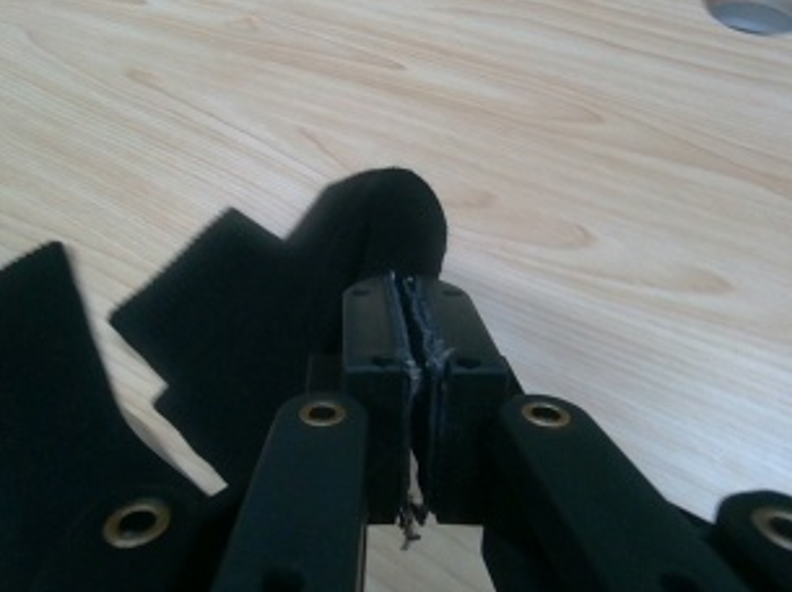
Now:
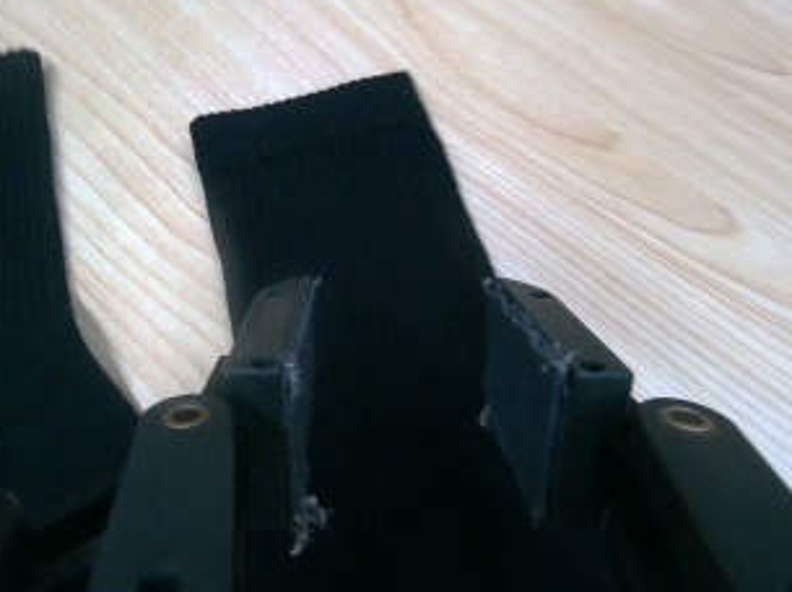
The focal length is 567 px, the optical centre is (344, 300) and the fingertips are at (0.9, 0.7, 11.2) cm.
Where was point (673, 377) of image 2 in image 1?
[570, 357]
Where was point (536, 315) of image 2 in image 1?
[437, 313]
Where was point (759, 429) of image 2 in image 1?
[643, 378]
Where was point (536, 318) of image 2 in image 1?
[436, 315]
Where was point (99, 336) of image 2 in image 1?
[149, 434]
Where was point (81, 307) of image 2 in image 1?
[131, 415]
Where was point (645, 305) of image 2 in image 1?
[537, 310]
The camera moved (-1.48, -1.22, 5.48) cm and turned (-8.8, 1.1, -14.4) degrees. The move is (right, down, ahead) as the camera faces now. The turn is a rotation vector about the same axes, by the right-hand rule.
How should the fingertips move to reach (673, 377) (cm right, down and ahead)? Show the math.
Same point in image 1: (570, 357)
Lens distortion: small
Corrected for the turn = (570, 357) rotated by (8.8, -1.1, 14.4) degrees = (545, 323)
Parallax in x = 545 - 673 = -128 px
Pixels from centre = 545 - 344 = 201 px
Depth = (focal length * move right - pixels from centre * move ahead) / parallax = (567 * (-1.48) - 201 * 5.48) / (-128) = (-839.16 - 1101.48) / (-128) = -1940.64 / (-128) = 15.2 cm
Right of the camera = (x - centre x) * depth / focal length = (673 - 344) * 15.2 / 567 = 8.8 cm
Down from the camera = (y - centre y) * depth / focal length = (377 - 300) * 15.2 / 567 = 2.1 cm
Offset = (right, down, depth) - fingertips = (8.8, 2.1, 15.2) - (0.9, 0.7, 11.2) = (7.9, 1.4, 4.0) cm
Between the fingers? no
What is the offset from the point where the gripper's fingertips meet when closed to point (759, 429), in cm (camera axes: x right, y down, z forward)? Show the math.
Same point in image 1: (643, 378)
Lens distortion: small
Corrected for the turn = (643, 378) rotated by (8.8, -1.1, 14.4) degrees = (607, 359)
Parallax in x = 607 - 759 = -152 px
Pixels from centre = 607 - 344 = 263 px
Depth = (focal length * move right - pixels from centre * move ahead) / parallax = (567 * (-1.48) - 263 * 5.48) / (-152) = (-839.16 - 1441.24) / (-152) = -2280.4 / (-152) = 15.0 cm
Right of the camera = (x - centre x) * depth / focal length = (759 - 344) * 15.0 / 567 = 11.0 cm
Down from the camera = (y - centre y) * depth / focal length = (429 - 300) * 15.0 / 567 = 3.4 cm
Offset = (right, down, depth) - fingertips = (11.0, 3.4, 15.0) - (0.9, 0.7, 11.2) = (10.1, 2.7, 3.8) cm
Between the fingers? no
